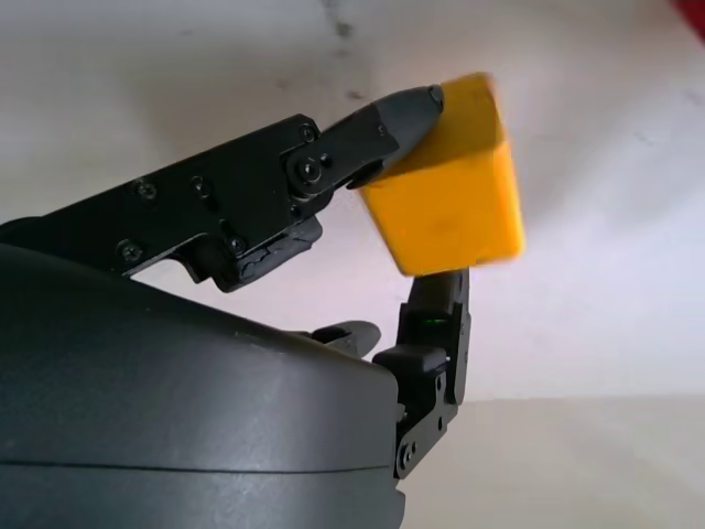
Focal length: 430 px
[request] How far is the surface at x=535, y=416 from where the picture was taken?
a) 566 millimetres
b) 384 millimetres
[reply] a) 566 millimetres
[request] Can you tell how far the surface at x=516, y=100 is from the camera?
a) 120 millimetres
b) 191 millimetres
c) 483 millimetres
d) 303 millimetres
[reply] b) 191 millimetres
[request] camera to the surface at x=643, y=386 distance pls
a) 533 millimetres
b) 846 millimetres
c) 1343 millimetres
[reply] a) 533 millimetres
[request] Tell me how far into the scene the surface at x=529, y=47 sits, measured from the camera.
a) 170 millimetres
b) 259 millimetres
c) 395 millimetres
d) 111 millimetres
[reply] a) 170 millimetres
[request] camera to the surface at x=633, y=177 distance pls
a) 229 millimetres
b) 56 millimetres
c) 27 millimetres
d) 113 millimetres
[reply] a) 229 millimetres
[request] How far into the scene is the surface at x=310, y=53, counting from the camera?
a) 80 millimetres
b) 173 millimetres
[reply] b) 173 millimetres
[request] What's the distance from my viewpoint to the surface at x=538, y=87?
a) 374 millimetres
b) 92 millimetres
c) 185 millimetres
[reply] c) 185 millimetres
